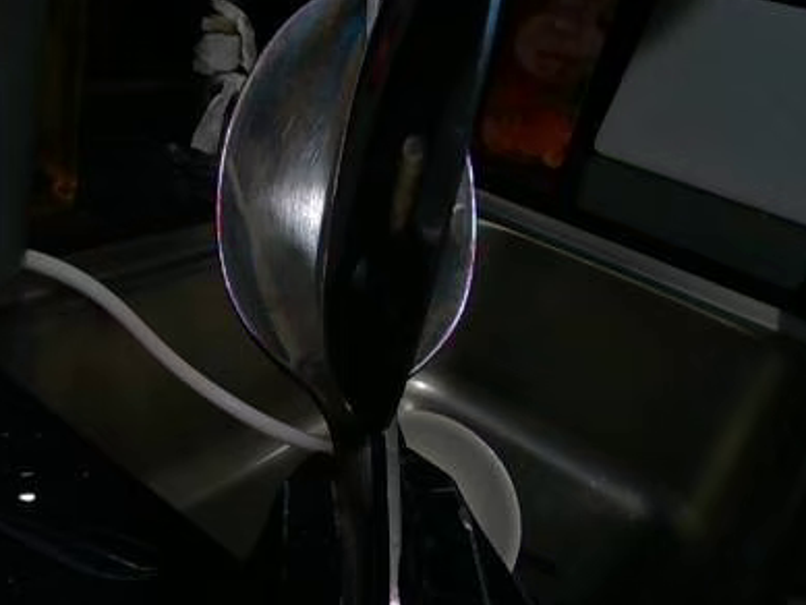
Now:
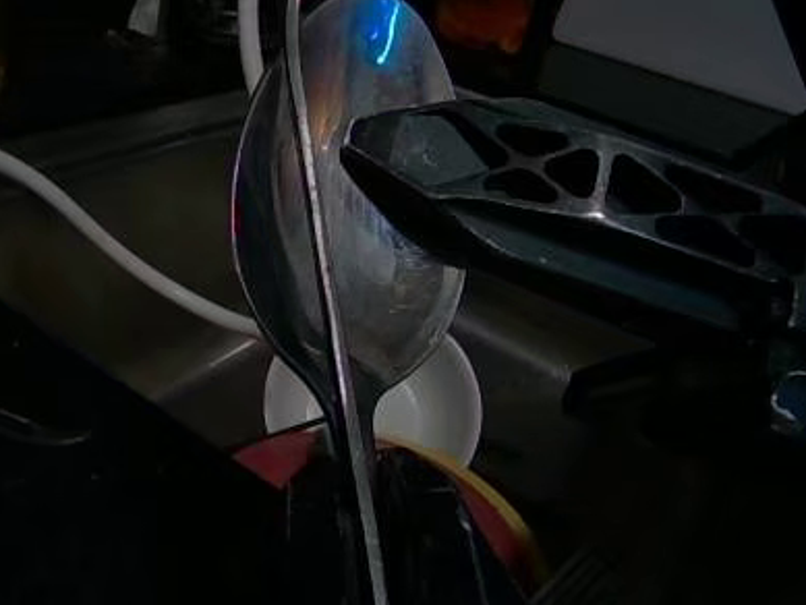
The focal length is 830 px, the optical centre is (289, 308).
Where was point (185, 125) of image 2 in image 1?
hidden
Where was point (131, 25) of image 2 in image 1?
[194, 144]
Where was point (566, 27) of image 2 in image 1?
[606, 142]
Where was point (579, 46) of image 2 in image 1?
[619, 160]
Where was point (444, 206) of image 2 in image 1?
moved
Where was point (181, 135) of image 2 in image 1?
hidden
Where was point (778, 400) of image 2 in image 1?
moved
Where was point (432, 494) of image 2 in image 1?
on the gripper
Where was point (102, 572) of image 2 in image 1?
out of view
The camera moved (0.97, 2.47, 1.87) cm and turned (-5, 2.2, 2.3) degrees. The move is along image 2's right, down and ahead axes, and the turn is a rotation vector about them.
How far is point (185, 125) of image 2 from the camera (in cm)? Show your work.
Same point in image 1: hidden, so can't triangulate
Depth by eye ≈ 54.9 cm
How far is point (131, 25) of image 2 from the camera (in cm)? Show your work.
Same point in image 1: (194, 144)
Lens distortion: small
Without the rotation = (194, 144) rotated by (5, -2.2, -2.3) degrees = (151, 71)
Disparity in y = 71 - 25 = 46 px
Pixels from centre = 71 - 308 = -237 px
Depth = (focal length * move down - pixels from centre * move ahead) / disparity = (830 * 2.47 - (-237) * 1.87) / 46 = (2050.1 - (-443.19)) / 46 = 2493.29 / 46 = 54.2 cm
